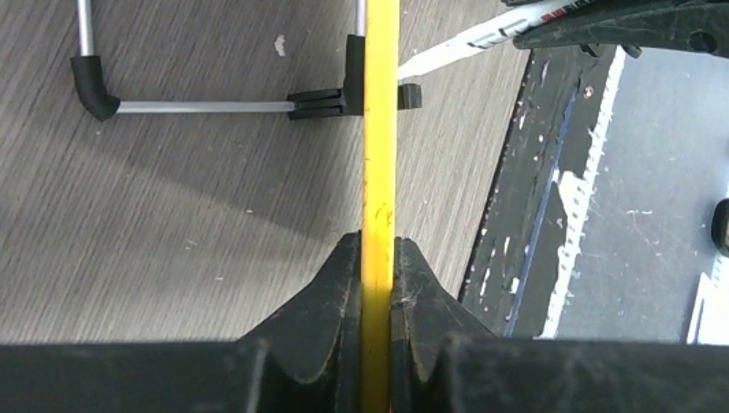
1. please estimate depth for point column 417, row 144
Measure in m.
About 0.363 metres.
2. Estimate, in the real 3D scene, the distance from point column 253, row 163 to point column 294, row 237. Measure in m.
About 0.046 metres.
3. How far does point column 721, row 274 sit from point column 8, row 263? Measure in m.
About 0.782 metres.
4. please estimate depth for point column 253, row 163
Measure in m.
About 0.288 metres.
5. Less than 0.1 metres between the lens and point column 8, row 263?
Nope.
